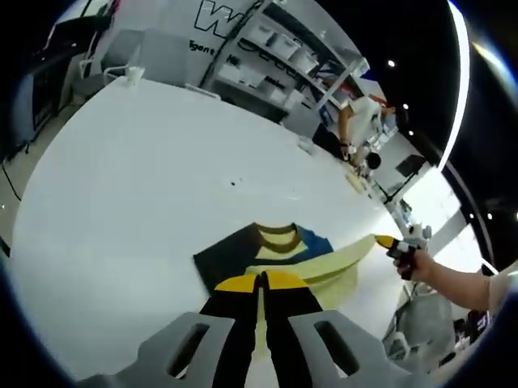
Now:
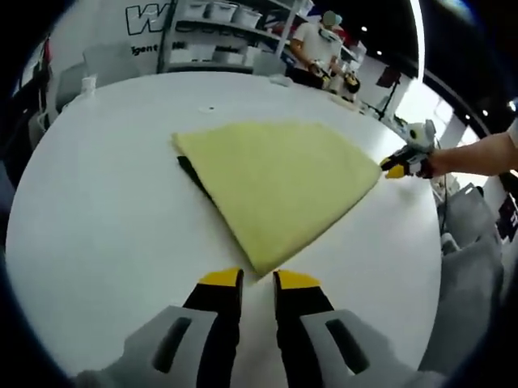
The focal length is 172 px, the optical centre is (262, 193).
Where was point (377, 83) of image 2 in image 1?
[397, 167]
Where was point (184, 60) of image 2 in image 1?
[232, 78]
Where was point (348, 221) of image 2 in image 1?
hidden
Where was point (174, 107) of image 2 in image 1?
[200, 167]
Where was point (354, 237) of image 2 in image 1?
hidden
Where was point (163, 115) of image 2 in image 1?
[189, 175]
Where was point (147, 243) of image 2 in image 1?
[160, 310]
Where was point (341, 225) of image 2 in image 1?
hidden
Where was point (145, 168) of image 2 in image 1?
[163, 244]
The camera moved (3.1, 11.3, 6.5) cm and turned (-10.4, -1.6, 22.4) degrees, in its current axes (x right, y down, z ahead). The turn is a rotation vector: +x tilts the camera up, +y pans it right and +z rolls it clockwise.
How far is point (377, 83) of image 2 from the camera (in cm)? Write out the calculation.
In image 1: (397, 167)
Lens distortion: too large to triangulate
Depth by eye ~ 154.7 cm
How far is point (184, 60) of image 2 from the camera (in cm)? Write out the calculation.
In image 1: (232, 78)
Lens distortion: too large to triangulate
Depth by eye ~ 129.1 cm
